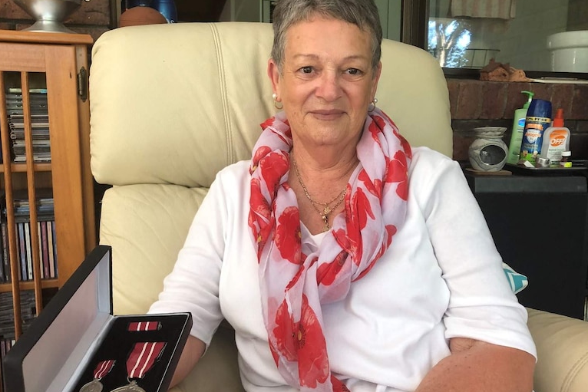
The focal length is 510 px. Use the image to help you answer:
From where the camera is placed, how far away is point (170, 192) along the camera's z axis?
1.13 metres

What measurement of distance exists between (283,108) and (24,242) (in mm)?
854

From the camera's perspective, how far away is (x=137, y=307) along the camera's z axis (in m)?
0.99

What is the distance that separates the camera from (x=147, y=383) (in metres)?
0.59

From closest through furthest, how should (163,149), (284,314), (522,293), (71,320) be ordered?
1. (71,320)
2. (284,314)
3. (163,149)
4. (522,293)

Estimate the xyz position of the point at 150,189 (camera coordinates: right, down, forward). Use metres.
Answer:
(-0.32, -0.02, 1.13)

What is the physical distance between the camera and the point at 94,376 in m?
0.61

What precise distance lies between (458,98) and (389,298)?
1366 mm

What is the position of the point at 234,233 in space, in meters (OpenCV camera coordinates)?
(-0.11, 0.07, 0.93)

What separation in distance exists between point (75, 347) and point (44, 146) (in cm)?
89

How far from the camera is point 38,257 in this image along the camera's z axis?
1.35 metres

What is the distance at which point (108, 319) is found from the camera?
27.8 inches

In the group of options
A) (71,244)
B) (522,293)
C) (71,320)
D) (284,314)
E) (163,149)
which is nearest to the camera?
(71,320)

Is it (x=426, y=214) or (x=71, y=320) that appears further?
(x=426, y=214)

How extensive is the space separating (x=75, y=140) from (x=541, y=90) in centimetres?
176

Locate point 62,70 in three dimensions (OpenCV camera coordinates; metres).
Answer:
(-0.58, -0.32, 1.26)

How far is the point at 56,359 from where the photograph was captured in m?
0.56

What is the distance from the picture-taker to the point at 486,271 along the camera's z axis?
0.83 meters

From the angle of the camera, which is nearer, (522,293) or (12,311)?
(12,311)

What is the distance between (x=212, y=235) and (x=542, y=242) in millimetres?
1214

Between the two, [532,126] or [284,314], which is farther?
[532,126]

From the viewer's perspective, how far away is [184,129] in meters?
1.10

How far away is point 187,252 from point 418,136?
2.01 feet
